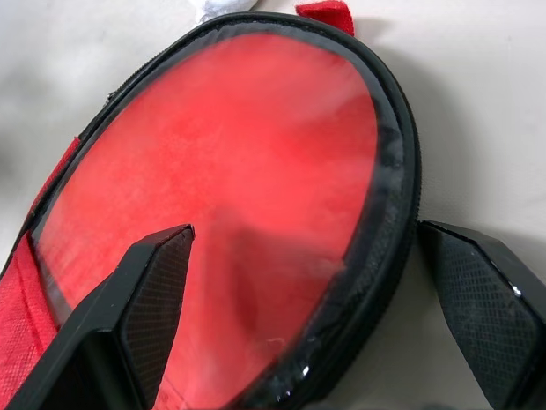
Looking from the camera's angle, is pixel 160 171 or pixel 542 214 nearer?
pixel 542 214

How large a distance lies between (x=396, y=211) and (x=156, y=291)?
0.06 metres

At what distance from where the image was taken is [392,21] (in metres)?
0.14

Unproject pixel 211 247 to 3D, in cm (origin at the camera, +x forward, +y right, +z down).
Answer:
(11.7, -2.1, 1.4)

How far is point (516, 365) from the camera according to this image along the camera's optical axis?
0.06 metres

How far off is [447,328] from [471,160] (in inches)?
1.96

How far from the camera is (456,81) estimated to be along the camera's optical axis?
0.12m

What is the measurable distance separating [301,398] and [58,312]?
0.377 feet

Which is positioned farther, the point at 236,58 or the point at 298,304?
the point at 236,58

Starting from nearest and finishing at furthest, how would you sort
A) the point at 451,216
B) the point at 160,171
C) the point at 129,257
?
the point at 129,257 < the point at 451,216 < the point at 160,171

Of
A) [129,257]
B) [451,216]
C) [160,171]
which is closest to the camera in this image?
[129,257]

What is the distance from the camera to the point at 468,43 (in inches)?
4.68

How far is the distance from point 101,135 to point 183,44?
6.6cm

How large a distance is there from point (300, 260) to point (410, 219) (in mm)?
30

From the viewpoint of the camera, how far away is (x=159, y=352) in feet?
0.24

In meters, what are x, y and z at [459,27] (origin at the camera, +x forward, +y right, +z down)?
(0.123, 0.067, -0.064)

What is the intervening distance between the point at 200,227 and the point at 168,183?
0.03 m

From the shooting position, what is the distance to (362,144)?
0.321ft

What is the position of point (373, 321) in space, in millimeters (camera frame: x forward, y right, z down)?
(78, 23, 26)

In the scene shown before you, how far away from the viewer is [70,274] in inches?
5.83

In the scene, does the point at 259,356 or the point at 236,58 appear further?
the point at 236,58

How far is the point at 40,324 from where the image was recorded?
0.14m

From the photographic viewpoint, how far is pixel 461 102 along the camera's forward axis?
0.11 m
